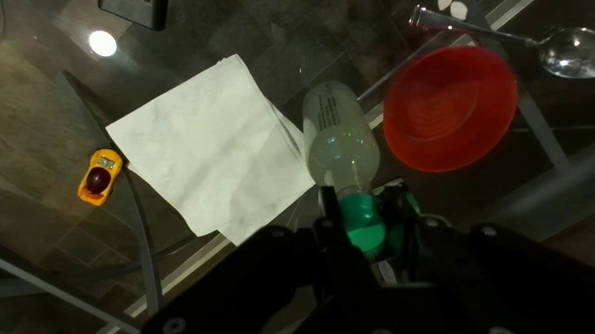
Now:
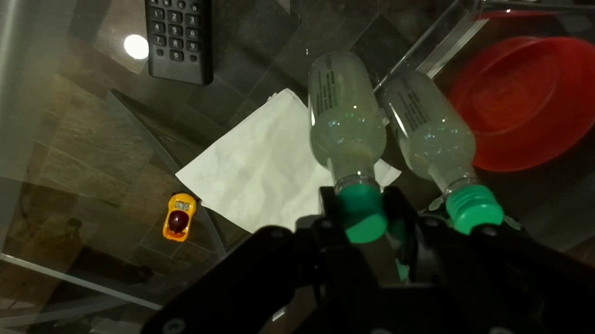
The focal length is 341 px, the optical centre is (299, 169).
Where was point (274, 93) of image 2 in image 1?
[223, 58]
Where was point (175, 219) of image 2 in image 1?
[95, 177]
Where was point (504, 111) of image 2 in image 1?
[432, 119]
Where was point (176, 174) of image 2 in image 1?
[107, 128]
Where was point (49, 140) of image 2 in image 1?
out of view
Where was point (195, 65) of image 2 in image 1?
[147, 5]
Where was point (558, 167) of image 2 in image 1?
[475, 187]
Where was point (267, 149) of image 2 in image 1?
[207, 116]
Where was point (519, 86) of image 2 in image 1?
[446, 97]
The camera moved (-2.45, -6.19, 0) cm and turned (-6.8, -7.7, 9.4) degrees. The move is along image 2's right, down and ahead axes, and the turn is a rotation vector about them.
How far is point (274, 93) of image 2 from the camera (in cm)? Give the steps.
Same point in image 1: (223, 58)
Lens distortion: small
Corrected for the turn = (223, 58) rotated by (6.8, 7.7, -9.4) degrees = (247, 25)
Parallax in y = 25 − 93 = -68 px
Pixels from centre = 25 − 169 = -144 px
Depth = (focal length × move down − pixels from centre × move ahead) ÷ parallax = (341 × (-6.19) − (-144) × 0) ÷ (-68) = (-2110.79 − 0) ÷ (-68) = -2110.79 ÷ (-68) = 31.0 cm
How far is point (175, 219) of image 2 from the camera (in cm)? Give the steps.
Same point in image 1: (95, 177)
Lens distortion: small
Corrected for the turn = (95, 177) rotated by (6.8, 7.7, -9.4) degrees = (153, 165)
Parallax in y = 165 − 219 = -54 px
Pixels from centre = 165 − 169 = -4 px
Depth = (focal length × move down − pixels from centre × move ahead) ÷ parallax = (341 × (-6.19) − (-4) × 0) ÷ (-54) = (-2110.79 − 0) ÷ (-54) = -2110.79 ÷ (-54) = 39.1 cm
